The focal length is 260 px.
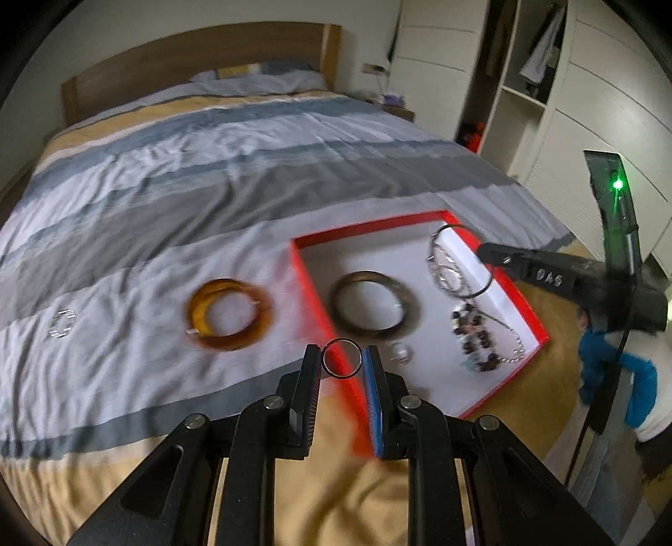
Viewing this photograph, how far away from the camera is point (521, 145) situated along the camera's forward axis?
1.275 m

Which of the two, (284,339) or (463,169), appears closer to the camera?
(284,339)

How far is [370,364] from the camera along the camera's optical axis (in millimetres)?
100

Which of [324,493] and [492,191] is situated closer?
[324,493]

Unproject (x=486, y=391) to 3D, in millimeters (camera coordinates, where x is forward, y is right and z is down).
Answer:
(200, 135, 98)

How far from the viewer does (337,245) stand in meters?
0.269

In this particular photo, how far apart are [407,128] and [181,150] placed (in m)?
0.669

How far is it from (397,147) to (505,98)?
3.880 feet

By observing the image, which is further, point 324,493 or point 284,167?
point 284,167

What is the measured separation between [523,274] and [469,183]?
40.7 cm

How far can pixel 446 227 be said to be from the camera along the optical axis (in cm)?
31.2

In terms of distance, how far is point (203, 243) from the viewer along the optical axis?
27.1 cm

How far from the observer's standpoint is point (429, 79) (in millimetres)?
1228

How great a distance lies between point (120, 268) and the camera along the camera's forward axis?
9.01 inches

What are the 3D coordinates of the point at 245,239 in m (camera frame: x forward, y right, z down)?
(0.283, -0.112, -0.054)

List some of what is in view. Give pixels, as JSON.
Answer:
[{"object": "red open box", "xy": [313, 289]}, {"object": "amber bangle", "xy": [229, 315]}]

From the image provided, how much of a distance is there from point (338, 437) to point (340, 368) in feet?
0.169

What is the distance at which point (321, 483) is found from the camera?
0.135 metres
